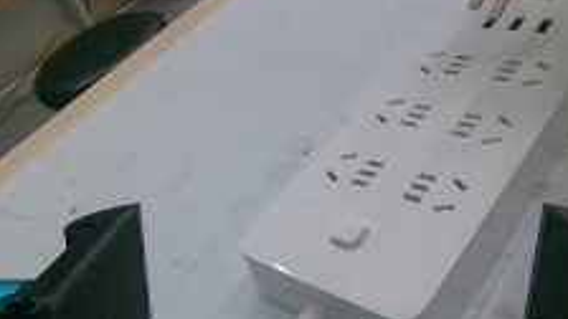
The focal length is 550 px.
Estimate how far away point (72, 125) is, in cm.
42.4
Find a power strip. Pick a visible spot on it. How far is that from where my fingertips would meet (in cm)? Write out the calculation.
Where the fingertips would meet: pixel (336, 269), depth ≈ 11.4 cm
Power strip: pixel (376, 239), depth ≈ 21.0 cm
Forward = object depth - fingertip depth = 21.0 - 11.4 = 9.6 cm
Right of the fingertips ≈ 2.4 cm
Down from the fingertips ≈ -0.5 cm
Total distance = √(forward² + right² + down²) = √(9.6² + 2.4² + (-0.5)²) = 9.9 cm
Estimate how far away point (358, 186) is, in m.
0.234
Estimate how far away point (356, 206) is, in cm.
22.5
